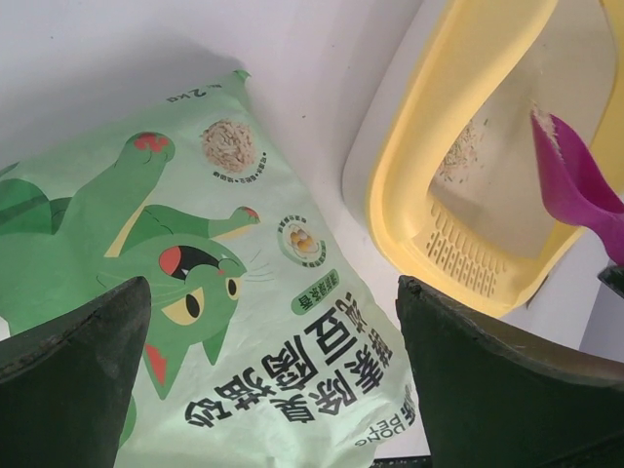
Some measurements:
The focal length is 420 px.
Q: Left or right of the gripper: the green bag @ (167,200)? Tell me briefly.
A: Left, that's it.
Q: Given the gripper's current pointing direction, how far ahead of the fingertips is the green bag? Tell me briefly.
A: The green bag: 8.8 cm.
Q: Give the straight-line distance between the magenta plastic scoop and the tool tip. Tell me briefly.
A: 32.7 cm from the fingertips.
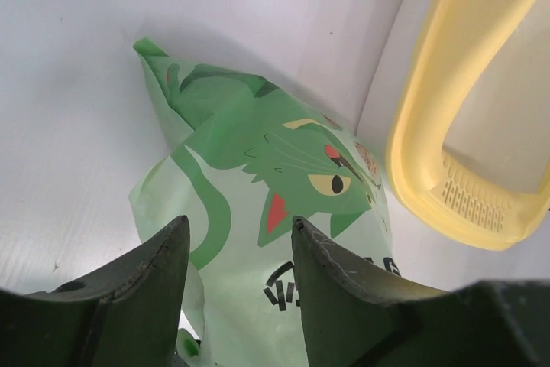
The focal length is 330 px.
Q: Left or right of the gripper: the green litter bag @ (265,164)? Tell me briefly.
A: Right, that's it.
Q: Given the gripper's current pointing direction, how far ahead of the fingertips is the green litter bag? Tell me briefly.
A: The green litter bag: 5.9 cm.
